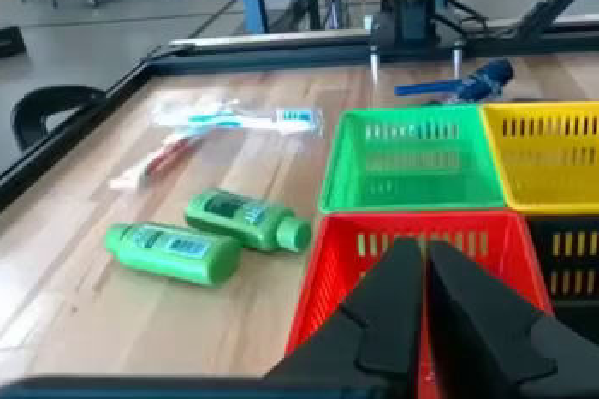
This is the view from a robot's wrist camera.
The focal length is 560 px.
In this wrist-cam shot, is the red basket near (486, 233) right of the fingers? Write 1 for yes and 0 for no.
1
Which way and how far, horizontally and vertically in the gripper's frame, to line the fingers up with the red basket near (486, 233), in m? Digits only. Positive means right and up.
[0.055, -0.081]
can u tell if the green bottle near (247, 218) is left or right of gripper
left
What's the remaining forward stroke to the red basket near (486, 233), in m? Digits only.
0.186
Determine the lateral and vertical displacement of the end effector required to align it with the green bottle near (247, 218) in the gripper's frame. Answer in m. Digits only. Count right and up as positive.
[-0.097, -0.105]
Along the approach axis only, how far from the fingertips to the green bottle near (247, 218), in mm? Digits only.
261
